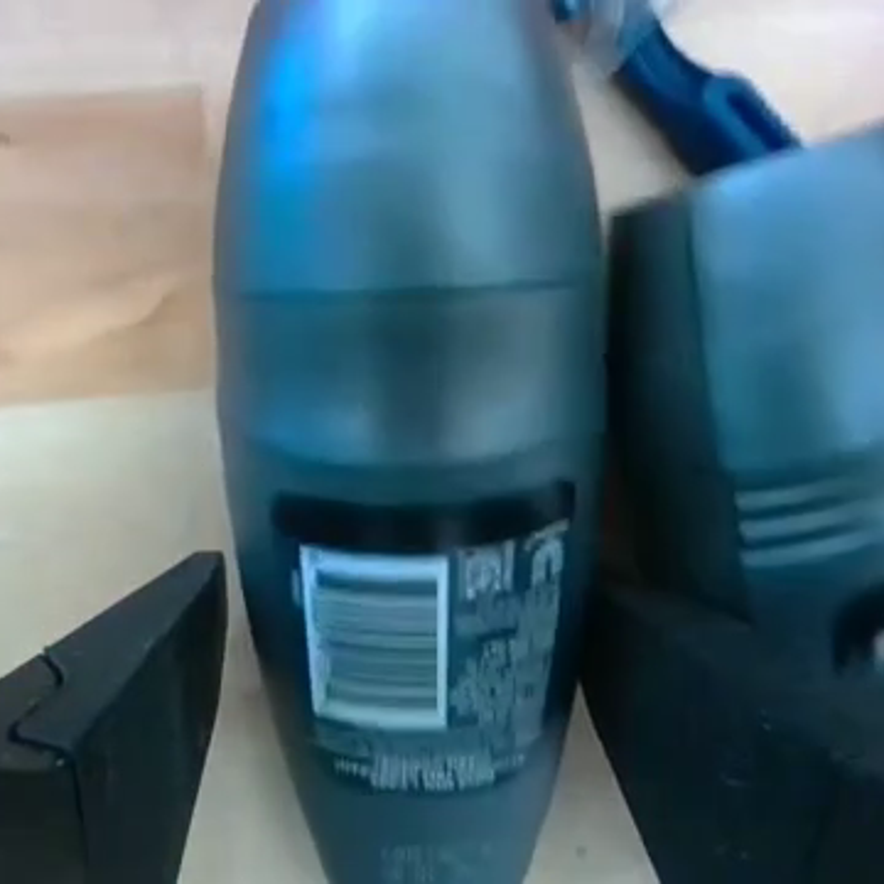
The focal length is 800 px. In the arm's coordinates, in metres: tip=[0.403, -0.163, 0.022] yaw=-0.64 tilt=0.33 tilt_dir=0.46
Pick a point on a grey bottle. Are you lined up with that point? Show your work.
Grey bottle: pixel (401, 418)
Spot straight below the gripper: (399, 588)
Gap right in the image ~ -0.007 m
Gap up in the image ~ 0.024 m
Image right, in the arm's axes = (cos(yaw), sin(yaw)) = (cos(-0.64), sin(-0.64)) = (0.802, -0.597)
Image up, in the arm's axes = (-sin(yaw), cos(yaw)) = (0.597, 0.802)
Move = gap right * image right + gap up * image up = -0.007 * (0.802, -0.597) + 0.024 * (0.597, 0.802) = (0.009, 0.023) m
New position = tip + move = (0.403, -0.163) + (0.009, 0.023) = (0.412, -0.140) m
Length of the move = sqrt(0.009**2 + 0.023**2) = 0.025 m
Lined up (within 0.02 m)? 0.025 >= 0.02, so no
